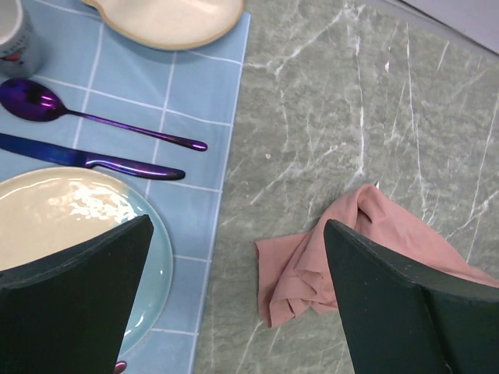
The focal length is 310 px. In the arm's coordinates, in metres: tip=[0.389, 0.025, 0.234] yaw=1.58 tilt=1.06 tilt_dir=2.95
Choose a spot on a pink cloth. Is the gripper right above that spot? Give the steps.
Pink cloth: pixel (295, 276)
Spot straight below the gripper: (182, 228)
Error right in the picture ≈ 0.131 m
Error up in the picture ≈ -0.055 m
Picture right, in the arm's axes = (cos(yaw), sin(yaw)) = (cos(1.58), sin(1.58)) = (-0.009, 1.000)
Picture up, in the arm's axes = (-sin(yaw), cos(yaw)) = (-1.000, -0.009)
Move = error right × picture right + error up × picture up = 0.131 × (-0.009, 1.000) + (-0.055) × (-1.000, -0.009) = (0.054, 0.131) m
Target = tip + move = (0.389, 0.025) + (0.054, 0.131) = (0.443, 0.156) m
Length of the move = √(0.054² + 0.131²) = 0.142 m
Lined up (within 0.02 m)? 0.142 ≥ 0.02, so no
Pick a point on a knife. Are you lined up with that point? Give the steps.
Knife: pixel (49, 152)
Spot straight below the gripper: (182, 228)
Error right in the picture ≈ -0.140 m
Error up in the picture ≈ 0.075 m
Picture right, in the arm's axes = (cos(yaw), sin(yaw)) = (cos(1.58), sin(1.58)) = (-0.009, 1.000)
Picture up, in the arm's axes = (-sin(yaw), cos(yaw)) = (-1.000, -0.009)
Move = error right × picture right + error up × picture up = -0.140 × (-0.009, 1.000) + 0.075 × (-1.000, -0.009) = (-0.074, -0.141) m
Target = tip + move = (0.389, 0.025) + (-0.074, -0.141) = (0.315, -0.116) m
Length of the move = √((-0.074)² + (-0.141)²) = 0.159 m
Lined up (within 0.02 m)? 0.159 ≥ 0.02, so no
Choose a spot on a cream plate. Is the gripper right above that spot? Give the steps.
Cream plate: pixel (54, 208)
Spot straight below the gripper: (182, 228)
Error right in the picture ≈ -0.130 m
Error up in the picture ≈ 0.017 m
Picture right, in the arm's axes = (cos(yaw), sin(yaw)) = (cos(1.58), sin(1.58)) = (-0.009, 1.000)
Picture up, in the arm's axes = (-sin(yaw), cos(yaw)) = (-1.000, -0.009)
Move = error right × picture right + error up × picture up = -0.130 × (-0.009, 1.000) + 0.017 × (-1.000, -0.009) = (-0.016, -0.130) m
Target = tip + move = (0.389, 0.025) + (-0.016, -0.130) = (0.373, -0.105) m
Length of the move = √((-0.016)² + (-0.130)²) = 0.131 m
Lined up (within 0.02 m)? 0.131 ≥ 0.02, so no
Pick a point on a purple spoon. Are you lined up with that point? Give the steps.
Purple spoon: pixel (30, 100)
Spot straight below the gripper: (182, 228)
Error right in the picture ≈ -0.155 m
Error up in the picture ≈ 0.119 m
Picture right, in the arm's axes = (cos(yaw), sin(yaw)) = (cos(1.58), sin(1.58)) = (-0.009, 1.000)
Picture up, in the arm's axes = (-sin(yaw), cos(yaw)) = (-1.000, -0.009)
Move = error right × picture right + error up × picture up = -0.155 × (-0.009, 1.000) + 0.119 × (-1.000, -0.009) = (-0.118, -0.156) m
Target = tip + move = (0.389, 0.025) + (-0.118, -0.156) = (0.271, -0.131) m
Length of the move = √((-0.118)² + (-0.156)²) = 0.196 m
Lined up (within 0.02 m)? 0.196 ≥ 0.02, so no
